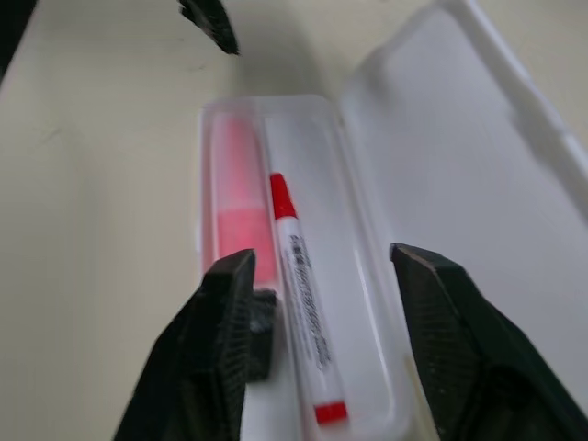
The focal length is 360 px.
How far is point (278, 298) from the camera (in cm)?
16.9
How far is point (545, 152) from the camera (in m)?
0.130
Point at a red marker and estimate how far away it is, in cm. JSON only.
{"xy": [313, 344], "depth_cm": 15.8}
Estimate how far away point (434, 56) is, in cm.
18.0
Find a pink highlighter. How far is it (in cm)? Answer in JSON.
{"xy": [242, 222], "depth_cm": 18.4}
